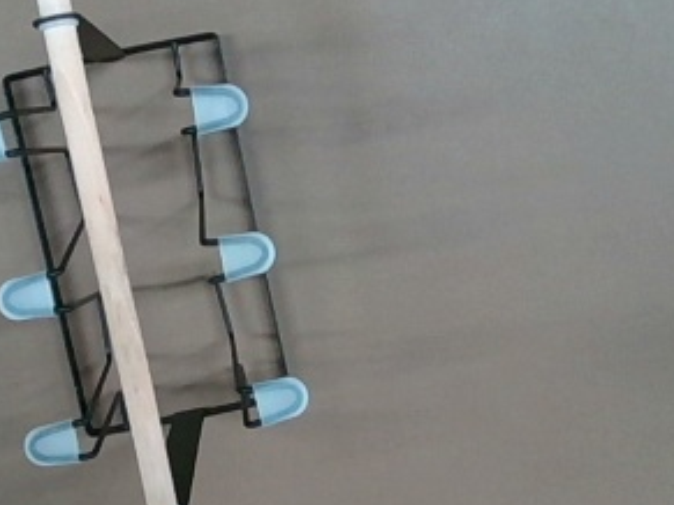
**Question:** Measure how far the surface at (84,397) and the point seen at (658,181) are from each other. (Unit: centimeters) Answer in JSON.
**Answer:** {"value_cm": 38.1}

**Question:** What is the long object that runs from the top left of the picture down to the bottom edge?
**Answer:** A pale, wooden-looking rod

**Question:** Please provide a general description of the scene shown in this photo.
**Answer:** A black wire rack with rounded light blue tips stands against a plain grey-brown surface. A pale rod crosses the rack at a slant on the left side of the picture. The right side of the picture is empty apart from faint shadows.

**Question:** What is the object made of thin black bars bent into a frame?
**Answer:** A black wire rack

